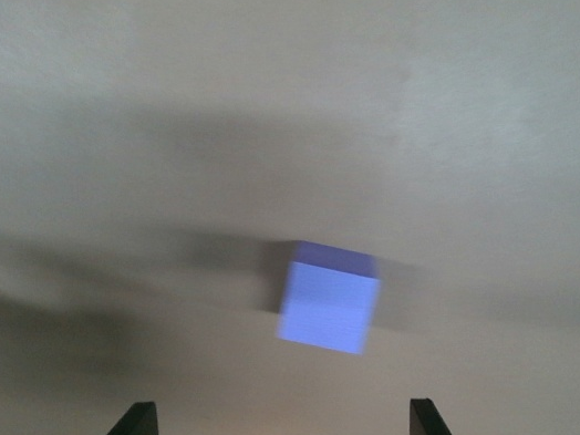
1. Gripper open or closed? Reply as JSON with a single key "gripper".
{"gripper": "open"}
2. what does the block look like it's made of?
It looks like plastic, though the photo is a bit too blurry to be certain.
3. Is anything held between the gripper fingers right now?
No, there's nothing between the fingers.
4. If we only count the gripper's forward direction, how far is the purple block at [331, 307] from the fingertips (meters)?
0.139 m
